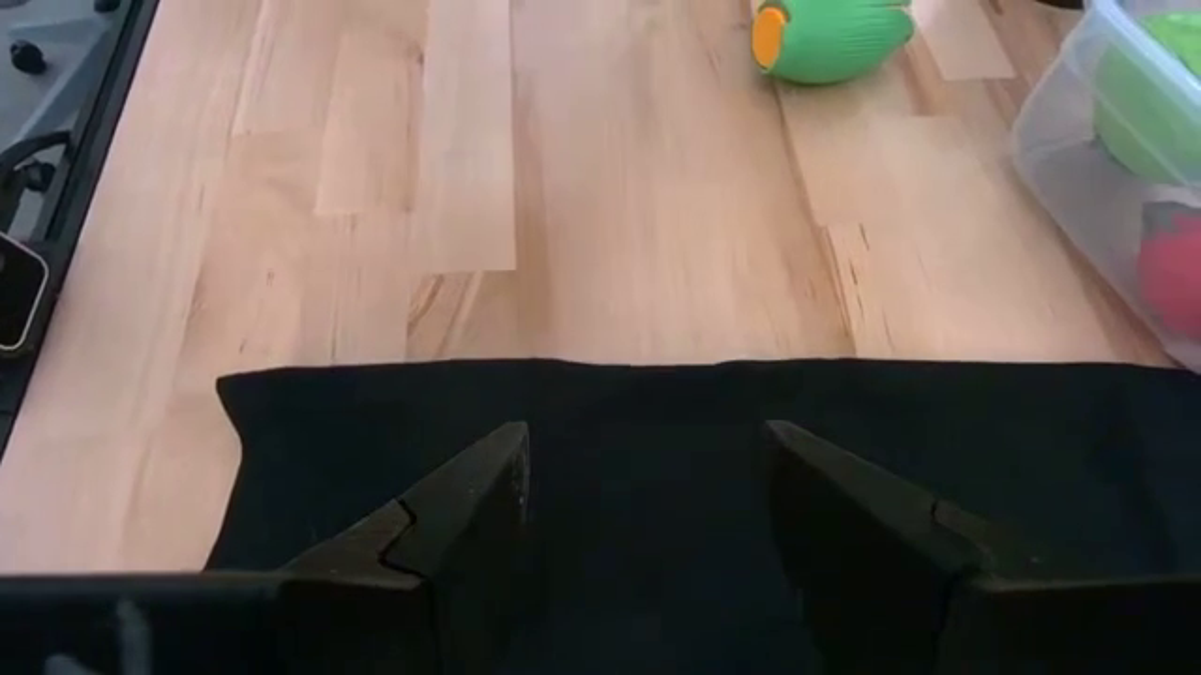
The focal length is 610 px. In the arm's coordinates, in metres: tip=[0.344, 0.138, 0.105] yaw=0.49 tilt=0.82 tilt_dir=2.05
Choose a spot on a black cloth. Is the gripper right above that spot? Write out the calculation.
Black cloth: at (1057, 447)
Going straight down, the gripper lands at: (627, 538)
Gap right in the picture ≈ 0.165 m
Gap up in the picture ≈ 0.035 m
Picture right, in the arm's axes = (cos(yaw), sin(yaw)) = (cos(0.49), sin(0.49)) = (0.882, 0.471)
Picture up, in the arm's axes = (-sin(yaw), cos(yaw)) = (-0.471, 0.882)
Move = gap right × picture right + gap up × picture up = 0.165 × (0.882, 0.471) + 0.035 × (-0.471, 0.882) = (0.129, 0.109) m
Target = tip + move = (0.344, 0.138) + (0.129, 0.109) = (0.473, 0.247) m
Length of the move = √(0.129² + 0.109²) = 0.169 m
Lined up (within 0.02 m)? 0.169 ≥ 0.02, so no
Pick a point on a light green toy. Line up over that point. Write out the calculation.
Light green toy: at (822, 40)
Going straight down, the gripper lands at: (627, 538)
Gap right in the picture ≈ 0.096 m
Gap up in the picture ≈ 0.225 m
Picture right, in the arm's axes = (cos(yaw), sin(yaw)) = (cos(0.49), sin(0.49)) = (0.882, 0.471)
Picture up, in the arm's axes = (-sin(yaw), cos(yaw)) = (-0.471, 0.882)
Move = gap right × picture right + gap up × picture up = 0.096 × (0.882, 0.471) + 0.225 × (-0.471, 0.882) = (-0.021, 0.244) m
Target = tip + move = (0.344, 0.138) + (-0.021, 0.244) = (0.323, 0.382) m
Length of the move = √((-0.021)² + 0.244²) = 0.245 m
Lined up before moving (within 0.02 m)? 0.245 ≥ 0.02, so no
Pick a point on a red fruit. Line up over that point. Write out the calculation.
Red fruit: at (1170, 255)
Going straight down, the gripper lands at: (627, 538)
Gap right in the picture ≈ 0.216 m
Gap up in the picture ≈ 0.105 m
Picture right, in the arm's axes = (cos(yaw), sin(yaw)) = (cos(0.49), sin(0.49)) = (0.882, 0.471)
Picture up, in the arm's axes = (-sin(yaw), cos(yaw)) = (-0.471, 0.882)
Move = gap right × picture right + gap up × picture up = 0.216 × (0.882, 0.471) + 0.105 × (-0.471, 0.882) = (0.141, 0.194) m
Target = tip + move = (0.344, 0.138) + (0.141, 0.194) = (0.485, 0.332) m
Length of the move = √(0.141² + 0.194²) = 0.240 m
Lined up before moving (within 0.02 m)? 0.240 ≥ 0.02, so no
